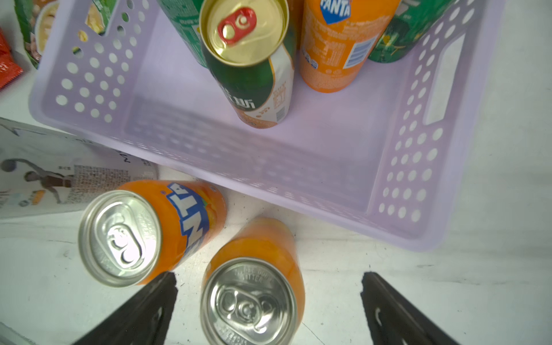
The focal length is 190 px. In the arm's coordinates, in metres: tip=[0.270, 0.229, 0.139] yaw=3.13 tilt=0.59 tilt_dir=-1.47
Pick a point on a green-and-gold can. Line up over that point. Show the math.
Green-and-gold can: at (248, 34)
Going straight down, the gripper lands at: (271, 272)
Gap right in the image ≈ -0.015 m
Gap up in the image ≈ 0.130 m
Image right, in the arm's axes = (cos(yaw), sin(yaw)) = (cos(3.13), sin(3.13)) = (-1.000, 0.012)
Image up, in the arm's axes = (-sin(yaw), cos(yaw)) = (-0.012, -1.000)
Move = gap right × image right + gap up × image up = -0.015 × (-1.000, 0.012) + 0.130 × (-0.012, -1.000) = (0.013, -0.130) m
Goal = tip + move = (0.270, 0.229) + (0.013, -0.130) = (0.283, 0.099) m
Length of the move = √(0.013² + (-0.130)²) = 0.131 m
Lined up before moving (within 0.02 m)? 0.131 ≥ 0.02, so no
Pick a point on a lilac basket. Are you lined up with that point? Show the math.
Lilac basket: at (361, 159)
Going straight down, the gripper lands at: (271, 272)
Gap right in the image ≈ 0.092 m
Gap up in the image ≈ 0.078 m
Image right, in the arm's axes = (cos(yaw), sin(yaw)) = (cos(3.13), sin(3.13)) = (-1.000, 0.012)
Image up, in the arm's axes = (-sin(yaw), cos(yaw)) = (-0.012, -1.000)
Move = gap right × image right + gap up × image up = 0.092 × (-1.000, 0.012) + 0.078 × (-0.012, -1.000) = (-0.093, -0.077) m
Goal = tip + move = (0.270, 0.229) + (-0.093, -0.077) = (0.177, 0.152) m
Length of the move = √((-0.093)² + (-0.077)²) = 0.121 m
Lined up (within 0.02 m)? 0.121 ≥ 0.02, so no
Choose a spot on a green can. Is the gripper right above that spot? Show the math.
Green can: at (417, 15)
Going straight down, the gripper lands at: (271, 272)
Gap right in the image ≈ 0.114 m
Gap up in the image ≈ 0.174 m
Image right, in the arm's axes = (cos(yaw), sin(yaw)) = (cos(3.13), sin(3.13)) = (-1.000, 0.012)
Image up, in the arm's axes = (-sin(yaw), cos(yaw)) = (-0.012, -1.000)
Move = gap right × image right + gap up × image up = 0.114 × (-1.000, 0.012) + 0.174 × (-0.012, -1.000) = (-0.116, -0.173) m
Goal = tip + move = (0.270, 0.229) + (-0.116, -0.173) = (0.154, 0.056) m
Length of the move = √((-0.116)² + (-0.173)²) = 0.208 m
Lined up (within 0.02 m)? 0.208 ≥ 0.02, so no
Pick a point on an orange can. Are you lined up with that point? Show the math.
Orange can: at (148, 223)
Going straight down, the gripper lands at: (271, 272)
Gap right in the image ≈ -0.074 m
Gap up in the image ≈ 0.024 m
Image right, in the arm's axes = (cos(yaw), sin(yaw)) = (cos(3.13), sin(3.13)) = (-1.000, 0.012)
Image up, in the arm's axes = (-sin(yaw), cos(yaw)) = (-0.012, -1.000)
Move = gap right × image right + gap up × image up = -0.074 × (-1.000, 0.012) + 0.024 × (-0.012, -1.000) = (0.074, -0.025) m
Goal = tip + move = (0.270, 0.229) + (0.074, -0.025) = (0.344, 0.204) m
Length of the move = √(0.074² + (-0.025)²) = 0.078 m
Lined up (within 0.02 m)? 0.078 ≥ 0.02, so no
